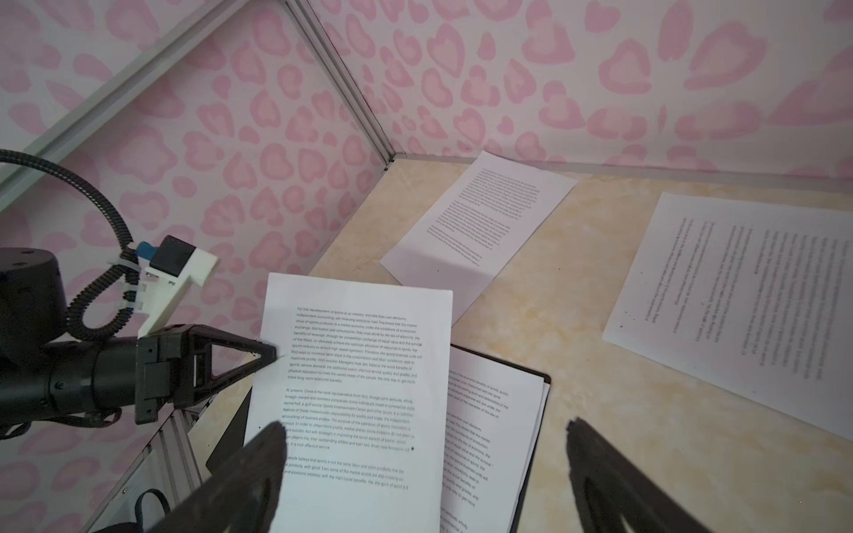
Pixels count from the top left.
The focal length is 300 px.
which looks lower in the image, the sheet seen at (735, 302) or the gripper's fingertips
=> the gripper's fingertips
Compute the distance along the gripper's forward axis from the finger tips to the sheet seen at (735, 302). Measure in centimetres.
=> 18.7 cm
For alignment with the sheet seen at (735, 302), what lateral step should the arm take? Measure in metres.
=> 0.315 m to the right
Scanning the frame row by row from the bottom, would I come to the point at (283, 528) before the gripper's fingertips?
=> yes
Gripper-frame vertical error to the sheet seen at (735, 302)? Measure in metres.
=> 0.076 m down
